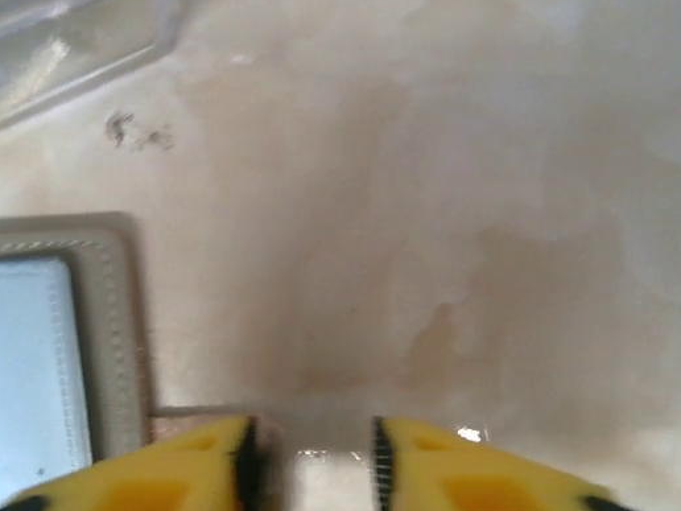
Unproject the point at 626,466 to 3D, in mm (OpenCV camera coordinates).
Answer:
(61, 45, 115)

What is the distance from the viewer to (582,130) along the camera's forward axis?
0.104m

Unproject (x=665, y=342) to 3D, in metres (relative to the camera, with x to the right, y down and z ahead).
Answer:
(0.068, 0.018, 0.111)

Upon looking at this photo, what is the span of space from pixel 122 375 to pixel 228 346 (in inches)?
0.95

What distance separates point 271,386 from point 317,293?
0.022 meters

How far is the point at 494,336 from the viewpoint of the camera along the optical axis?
0.110 metres

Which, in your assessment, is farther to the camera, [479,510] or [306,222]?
[306,222]

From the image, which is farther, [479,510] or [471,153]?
[471,153]

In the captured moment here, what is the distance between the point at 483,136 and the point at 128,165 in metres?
0.071

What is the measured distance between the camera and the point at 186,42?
0.326 ft

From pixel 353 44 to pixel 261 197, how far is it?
0.114 feet

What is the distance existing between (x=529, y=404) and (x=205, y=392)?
69 mm

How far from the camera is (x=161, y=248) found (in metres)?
0.105

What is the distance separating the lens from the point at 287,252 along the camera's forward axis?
10.6 centimetres

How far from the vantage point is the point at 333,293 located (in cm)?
10.8

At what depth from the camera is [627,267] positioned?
0.108 metres

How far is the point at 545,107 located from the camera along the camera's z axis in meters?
0.103

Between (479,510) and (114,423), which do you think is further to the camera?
(114,423)

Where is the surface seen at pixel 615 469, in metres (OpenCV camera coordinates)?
(0.059, 0.046, 0.115)

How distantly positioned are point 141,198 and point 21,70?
0.035 metres

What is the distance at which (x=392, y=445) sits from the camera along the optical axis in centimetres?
7.8
